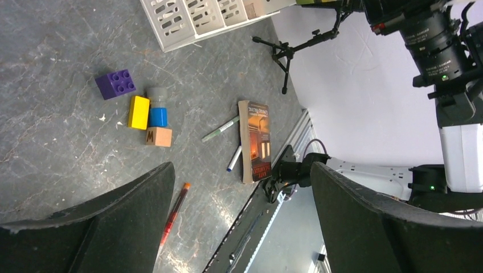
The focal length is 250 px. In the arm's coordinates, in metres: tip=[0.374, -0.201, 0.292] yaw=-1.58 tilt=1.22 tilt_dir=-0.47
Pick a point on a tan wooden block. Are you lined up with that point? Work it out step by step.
Tan wooden block: at (158, 135)
Where the gripper would land if lowered vertically: (79, 167)
Offset right in the picture ~ 0.100 m
Offset up in the picture ~ 0.051 m
Picture right, in the arm's axes = (cos(yaw), sin(yaw)) = (cos(-1.58), sin(-1.58)) = (-0.009, -1.000)
Picture up, in the arm's axes = (-sin(yaw), cos(yaw)) = (1.000, -0.009)
Move = offset right * picture right + offset up * picture up = 0.100 * (-0.009, -1.000) + 0.051 * (1.000, -0.009) = (0.050, -0.100) m
Target = tip + move = (0.374, -0.201) + (0.050, -0.100) = (0.424, -0.301) m
Length of the move = sqrt(0.050**2 + (-0.100)**2) = 0.112 m
Lined up (within 0.02 m)? 0.112 >= 0.02, so no
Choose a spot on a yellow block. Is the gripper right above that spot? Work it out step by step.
Yellow block: at (139, 102)
Where the gripper would land if lowered vertically: (79, 167)
Offset right in the picture ~ 0.073 m
Offset up in the picture ~ 0.102 m
Picture right, in the arm's axes = (cos(yaw), sin(yaw)) = (cos(-1.58), sin(-1.58)) = (-0.009, -1.000)
Picture up, in the arm's axes = (-sin(yaw), cos(yaw)) = (1.000, -0.009)
Move = offset right * picture right + offset up * picture up = 0.073 * (-0.009, -1.000) + 0.102 * (1.000, -0.009) = (0.101, -0.074) m
Target = tip + move = (0.374, -0.201) + (0.101, -0.074) = (0.475, -0.275) m
Length of the move = sqrt(0.101**2 + (-0.074)**2) = 0.125 m
Lined up (within 0.02 m)? 0.125 >= 0.02, so no
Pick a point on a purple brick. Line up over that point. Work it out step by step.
Purple brick: at (114, 82)
Where the gripper would land if lowered vertically: (79, 167)
Offset right in the picture ~ 0.022 m
Offset up in the picture ~ 0.114 m
Picture right, in the arm's axes = (cos(yaw), sin(yaw)) = (cos(-1.58), sin(-1.58)) = (-0.009, -1.000)
Picture up, in the arm's axes = (-sin(yaw), cos(yaw)) = (1.000, -0.009)
Move = offset right * picture right + offset up * picture up = 0.022 * (-0.009, -1.000) + 0.114 * (1.000, -0.009) = (0.114, -0.023) m
Target = tip + move = (0.374, -0.201) + (0.114, -0.023) = (0.488, -0.224) m
Length of the move = sqrt(0.114**2 + (-0.023)**2) = 0.116 m
Already lined up (within 0.02 m)? 0.116 >= 0.02, so no
